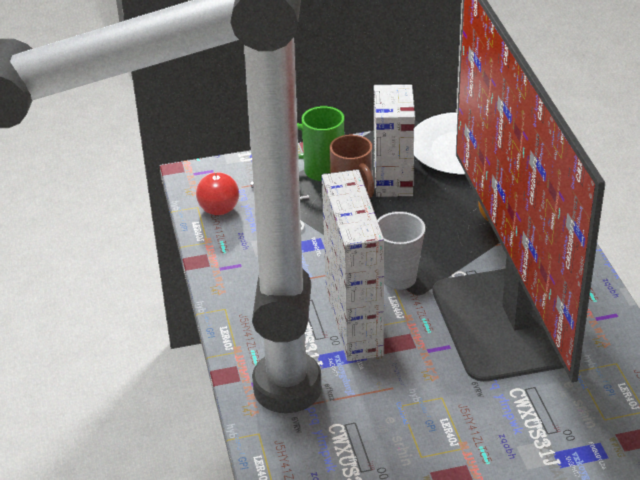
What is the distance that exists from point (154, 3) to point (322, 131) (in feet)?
1.632

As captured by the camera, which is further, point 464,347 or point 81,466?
point 81,466

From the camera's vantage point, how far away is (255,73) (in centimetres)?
145.1

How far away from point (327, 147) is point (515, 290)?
46.5cm

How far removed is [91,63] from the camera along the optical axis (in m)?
1.437

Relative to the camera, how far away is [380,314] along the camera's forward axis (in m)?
1.803

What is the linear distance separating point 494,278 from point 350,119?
799 mm

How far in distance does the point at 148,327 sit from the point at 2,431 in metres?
0.426

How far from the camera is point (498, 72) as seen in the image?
1.724 metres

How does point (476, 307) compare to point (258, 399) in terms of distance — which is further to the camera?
point (476, 307)

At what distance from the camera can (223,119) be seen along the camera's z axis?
2599mm

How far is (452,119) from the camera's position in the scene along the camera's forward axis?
7.532 ft

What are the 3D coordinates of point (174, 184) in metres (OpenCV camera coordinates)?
(-0.248, -0.095, 2.191)

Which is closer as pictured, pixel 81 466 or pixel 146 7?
pixel 146 7

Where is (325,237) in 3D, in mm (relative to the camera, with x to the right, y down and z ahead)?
(8, -4, 1892)

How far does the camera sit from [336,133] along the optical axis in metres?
2.133

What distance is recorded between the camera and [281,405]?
5.773ft
